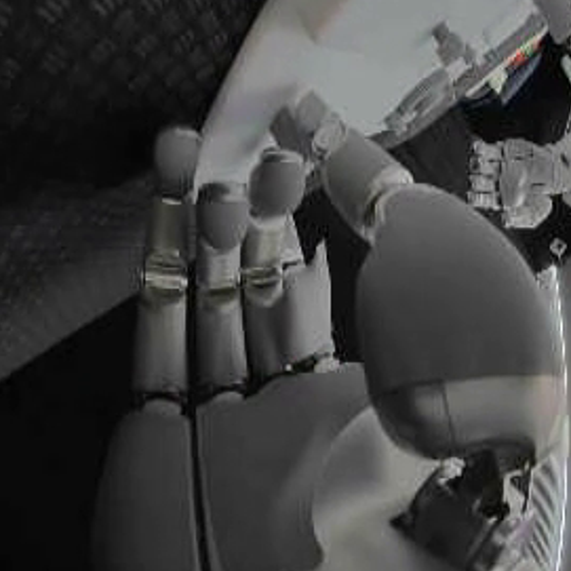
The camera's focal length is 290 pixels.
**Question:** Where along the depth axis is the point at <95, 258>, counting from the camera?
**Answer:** The depth is 151 mm.

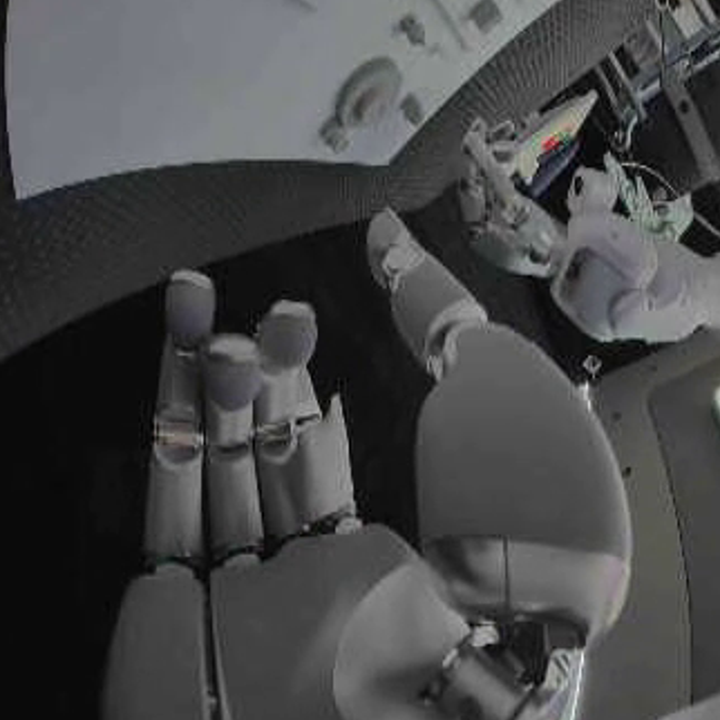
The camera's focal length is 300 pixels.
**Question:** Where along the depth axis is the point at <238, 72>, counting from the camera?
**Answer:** The depth is 130 mm.

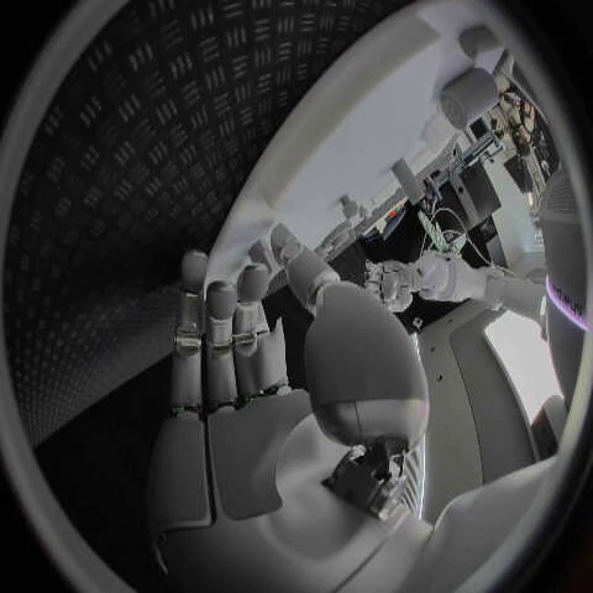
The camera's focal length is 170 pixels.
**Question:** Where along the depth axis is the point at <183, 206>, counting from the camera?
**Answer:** The depth is 65 mm.

